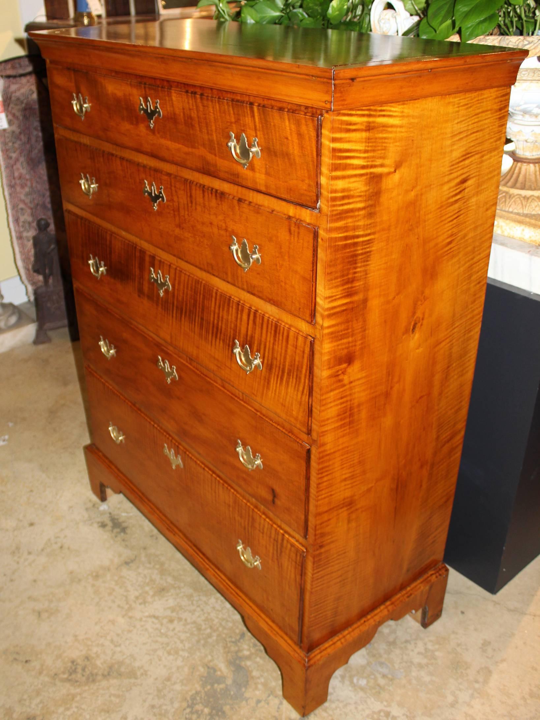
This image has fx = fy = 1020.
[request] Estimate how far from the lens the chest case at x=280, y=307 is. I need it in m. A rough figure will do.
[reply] 2.0 meters.
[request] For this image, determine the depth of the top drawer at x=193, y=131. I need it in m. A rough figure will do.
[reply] 2.0 meters.
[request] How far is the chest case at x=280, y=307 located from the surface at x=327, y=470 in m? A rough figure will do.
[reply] 0.3 meters.
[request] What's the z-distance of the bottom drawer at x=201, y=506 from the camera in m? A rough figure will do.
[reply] 2.5 meters.
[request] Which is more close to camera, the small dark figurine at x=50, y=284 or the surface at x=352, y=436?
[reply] The surface at x=352, y=436.
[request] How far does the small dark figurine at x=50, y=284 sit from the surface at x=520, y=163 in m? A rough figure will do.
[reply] 2.2 meters.
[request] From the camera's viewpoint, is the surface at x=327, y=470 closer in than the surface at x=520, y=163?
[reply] Yes.
